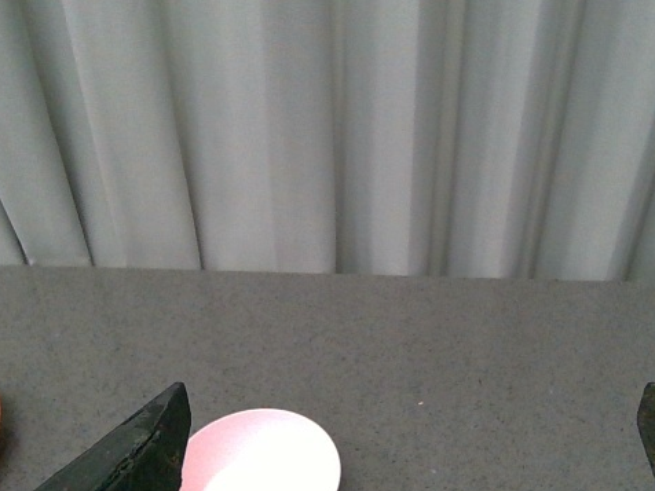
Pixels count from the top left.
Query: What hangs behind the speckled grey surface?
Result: A pale grey curtain
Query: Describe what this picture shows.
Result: A pale pink, rounded object like a bowl or plate sits on a speckled grey surface in front of a light grey curtain, with dark gripper fingers at the edges and a bit of a reddish-brown object at the left.
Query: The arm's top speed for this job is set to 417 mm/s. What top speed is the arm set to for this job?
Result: 417 mm/s
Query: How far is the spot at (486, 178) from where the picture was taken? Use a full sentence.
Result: Judging by eye, the spot at (486, 178) is 65.8 cm from the camera.
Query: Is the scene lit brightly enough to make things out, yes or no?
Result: Yes
